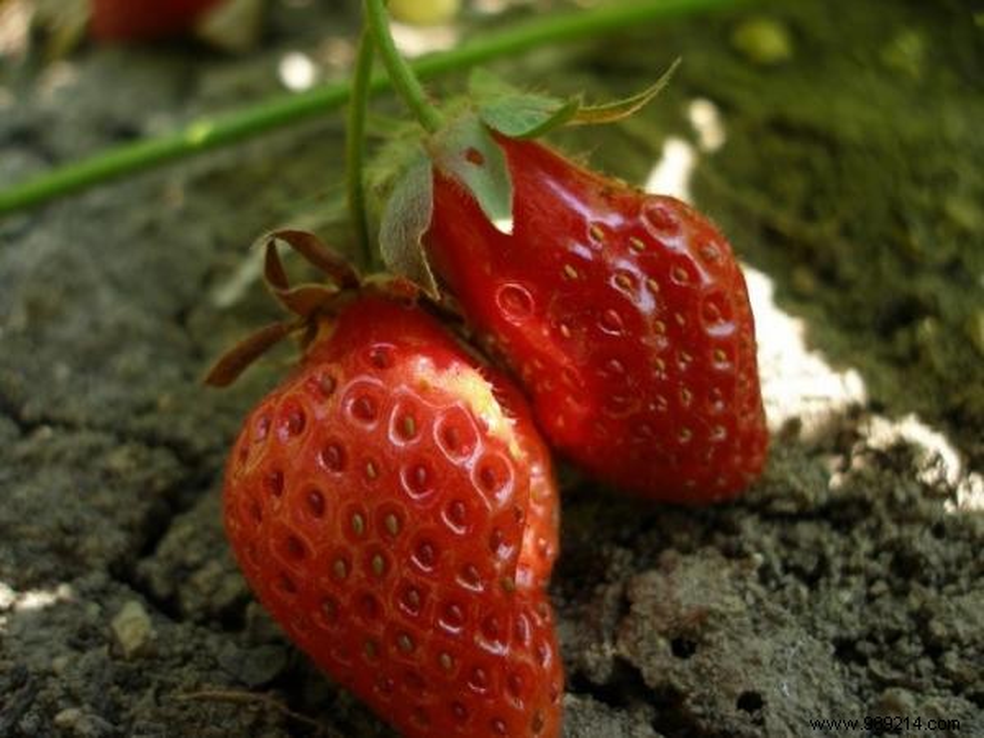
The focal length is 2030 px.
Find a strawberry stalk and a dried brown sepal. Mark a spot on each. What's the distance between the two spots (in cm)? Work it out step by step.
Strawberry stalk: pixel (359, 151), depth ≈ 18.4 cm
Dried brown sepal: pixel (250, 351), depth ≈ 18.3 cm
Difference in the image plane ≈ 2.1 cm
Depth difference = 18.4 − 18.3 = 0.1 cm
Distance = √(difference in the image plane² + depth difference²) = √(2.1² + 0.1²) = 2.1 cm
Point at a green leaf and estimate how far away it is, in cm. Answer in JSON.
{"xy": [409, 227], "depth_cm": 17.5}
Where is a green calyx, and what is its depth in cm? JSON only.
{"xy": [473, 161], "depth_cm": 17.6}
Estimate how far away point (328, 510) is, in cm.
16.8
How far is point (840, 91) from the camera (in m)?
0.241
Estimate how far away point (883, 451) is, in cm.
19.6
